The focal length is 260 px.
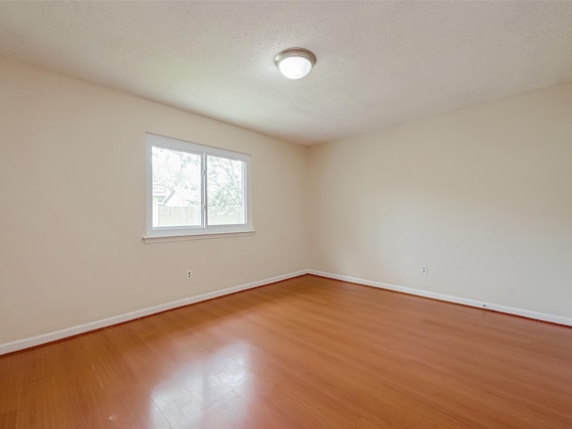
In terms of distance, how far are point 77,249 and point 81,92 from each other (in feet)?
5.21

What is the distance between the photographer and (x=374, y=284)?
431cm

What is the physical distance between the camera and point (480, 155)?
3296 mm

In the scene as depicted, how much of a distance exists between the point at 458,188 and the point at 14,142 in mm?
4813

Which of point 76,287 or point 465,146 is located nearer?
point 76,287

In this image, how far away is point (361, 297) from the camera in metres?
3.77

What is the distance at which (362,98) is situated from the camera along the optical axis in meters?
3.15

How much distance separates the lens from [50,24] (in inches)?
74.3

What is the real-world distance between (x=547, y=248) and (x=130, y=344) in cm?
438

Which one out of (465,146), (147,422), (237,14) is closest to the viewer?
(147,422)

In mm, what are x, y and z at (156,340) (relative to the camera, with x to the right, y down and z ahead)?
(-1244, 1204, 2514)

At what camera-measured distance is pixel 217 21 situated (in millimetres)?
1880

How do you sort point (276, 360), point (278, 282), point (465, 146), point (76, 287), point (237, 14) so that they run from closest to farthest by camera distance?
1. point (237, 14)
2. point (276, 360)
3. point (76, 287)
4. point (465, 146)
5. point (278, 282)

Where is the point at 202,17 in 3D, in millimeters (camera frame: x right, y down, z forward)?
(-586, -1383, 1843)

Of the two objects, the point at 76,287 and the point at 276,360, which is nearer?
the point at 276,360

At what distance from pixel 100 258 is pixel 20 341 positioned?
0.88m

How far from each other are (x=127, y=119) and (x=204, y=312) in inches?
96.0

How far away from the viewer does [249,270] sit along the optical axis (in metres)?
4.27

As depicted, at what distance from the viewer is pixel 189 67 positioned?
8.07ft

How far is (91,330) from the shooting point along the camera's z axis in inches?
105

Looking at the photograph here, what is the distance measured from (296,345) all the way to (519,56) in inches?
127

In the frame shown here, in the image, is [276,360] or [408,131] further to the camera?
[408,131]

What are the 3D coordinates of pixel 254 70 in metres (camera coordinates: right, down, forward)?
(-0.30, -1.37, 2.51)
